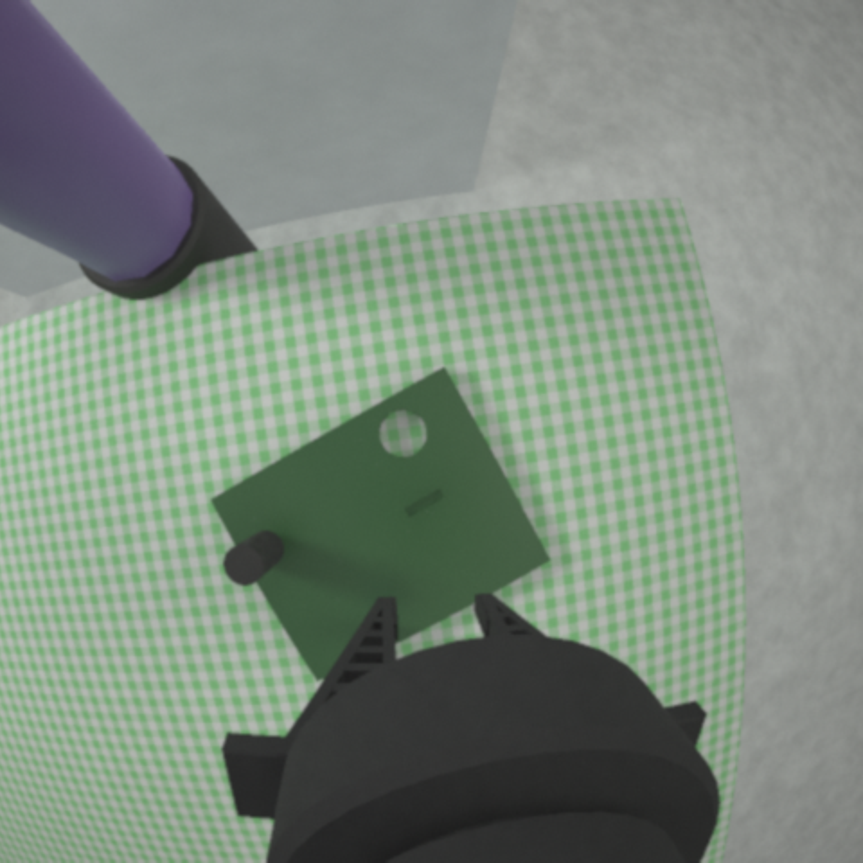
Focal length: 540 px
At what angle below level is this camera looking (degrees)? About 88°
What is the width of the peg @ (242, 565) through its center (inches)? About 0.8 in
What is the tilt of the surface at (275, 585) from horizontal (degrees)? About 0°
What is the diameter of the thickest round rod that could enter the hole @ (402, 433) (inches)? About 1.0 in
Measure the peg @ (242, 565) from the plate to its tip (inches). About 1.6 in
